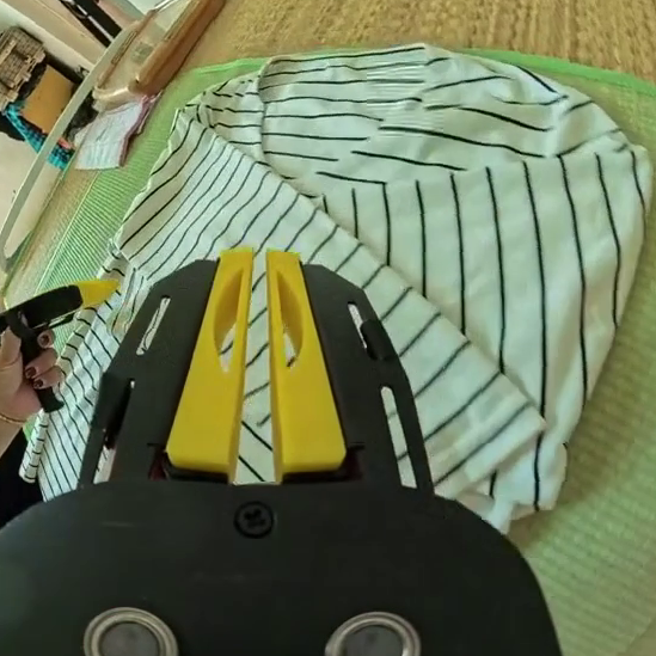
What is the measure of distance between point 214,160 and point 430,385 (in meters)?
0.386

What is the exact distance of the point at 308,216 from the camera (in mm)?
314

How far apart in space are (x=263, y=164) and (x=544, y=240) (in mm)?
301

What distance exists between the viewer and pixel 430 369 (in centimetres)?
24.4

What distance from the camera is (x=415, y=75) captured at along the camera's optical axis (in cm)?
28.1

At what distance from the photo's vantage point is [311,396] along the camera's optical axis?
76mm

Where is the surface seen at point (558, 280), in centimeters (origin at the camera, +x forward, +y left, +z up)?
(20.8, -16.2, 2.5)

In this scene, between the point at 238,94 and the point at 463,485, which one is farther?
the point at 238,94

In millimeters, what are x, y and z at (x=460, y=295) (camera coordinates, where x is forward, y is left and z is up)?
(242, -98, 21)

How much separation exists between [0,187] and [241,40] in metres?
3.373

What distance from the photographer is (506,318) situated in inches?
8.85

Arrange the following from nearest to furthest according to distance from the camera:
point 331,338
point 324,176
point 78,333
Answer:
point 331,338 → point 324,176 → point 78,333

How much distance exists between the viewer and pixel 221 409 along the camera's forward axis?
70mm

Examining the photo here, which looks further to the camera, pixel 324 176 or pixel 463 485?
pixel 324 176

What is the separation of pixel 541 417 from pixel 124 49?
1.265 metres

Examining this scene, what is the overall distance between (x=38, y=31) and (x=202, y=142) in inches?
88.93

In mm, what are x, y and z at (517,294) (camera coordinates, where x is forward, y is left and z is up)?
(222, -135, 18)

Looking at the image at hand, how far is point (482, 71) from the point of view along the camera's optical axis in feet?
0.807

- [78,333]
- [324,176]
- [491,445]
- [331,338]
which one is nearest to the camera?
[331,338]

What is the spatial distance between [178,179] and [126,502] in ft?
1.625

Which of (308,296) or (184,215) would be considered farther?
(184,215)

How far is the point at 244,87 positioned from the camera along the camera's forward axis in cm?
40.3

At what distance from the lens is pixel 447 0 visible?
278 mm
